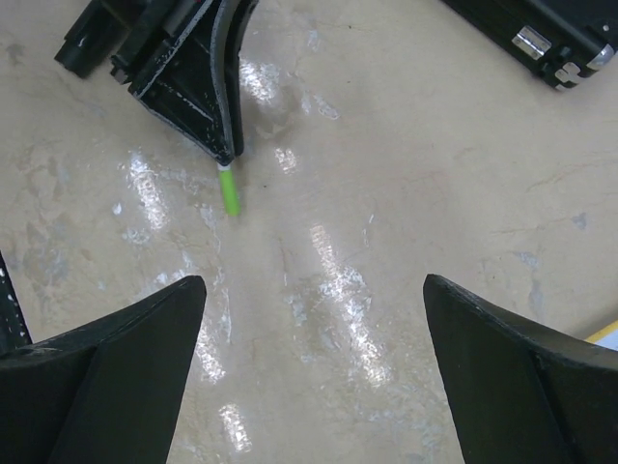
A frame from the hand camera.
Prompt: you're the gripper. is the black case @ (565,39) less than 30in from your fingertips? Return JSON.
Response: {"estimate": true}

